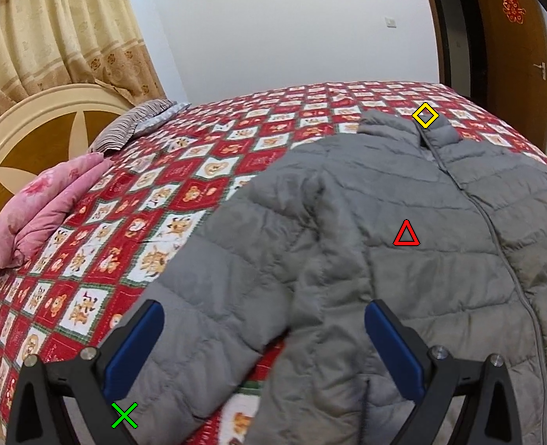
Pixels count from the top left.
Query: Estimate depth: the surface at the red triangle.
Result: 17.5 cm
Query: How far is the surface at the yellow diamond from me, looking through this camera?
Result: 33.2 cm
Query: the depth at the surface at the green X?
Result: 10.5 cm
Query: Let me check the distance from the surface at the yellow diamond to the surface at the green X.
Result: 54.5 cm
